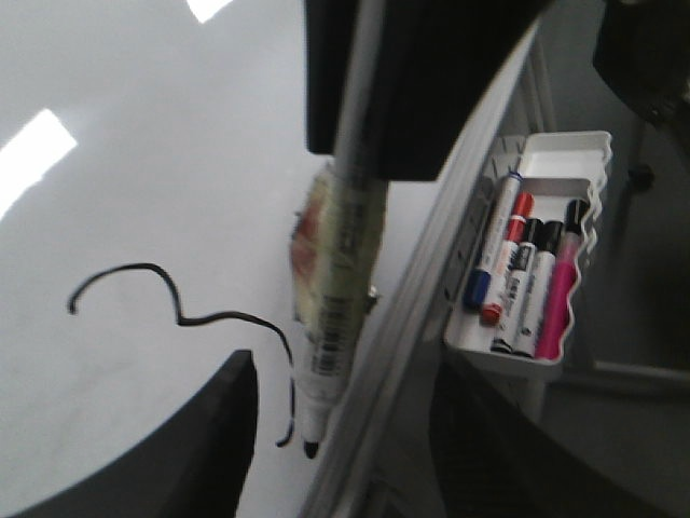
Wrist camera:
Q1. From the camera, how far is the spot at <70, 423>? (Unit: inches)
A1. 7.4 inches.

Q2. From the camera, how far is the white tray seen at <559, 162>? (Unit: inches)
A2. 22.5 inches.

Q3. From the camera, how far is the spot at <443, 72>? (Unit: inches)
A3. 4.3 inches.

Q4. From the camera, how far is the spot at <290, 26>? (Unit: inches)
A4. 12.7 inches.

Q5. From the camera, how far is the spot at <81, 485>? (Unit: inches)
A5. 2.6 inches.

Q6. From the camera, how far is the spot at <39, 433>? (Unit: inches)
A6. 7.2 inches.

